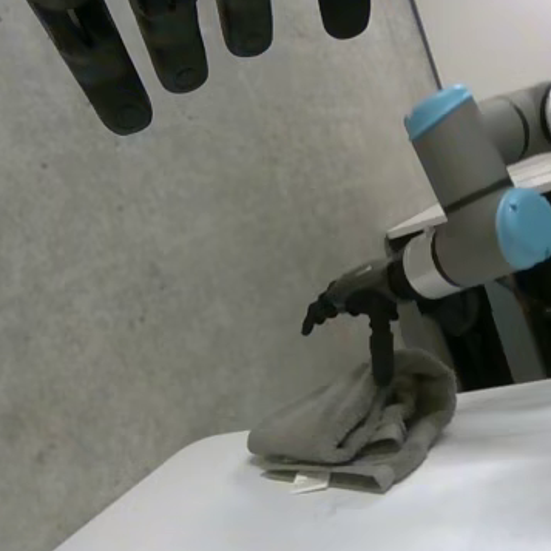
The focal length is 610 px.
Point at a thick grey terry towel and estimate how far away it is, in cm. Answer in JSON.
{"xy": [363, 431], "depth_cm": 62.4}
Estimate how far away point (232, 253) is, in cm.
116.9
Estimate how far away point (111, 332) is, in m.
0.881
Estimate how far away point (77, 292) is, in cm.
84.8
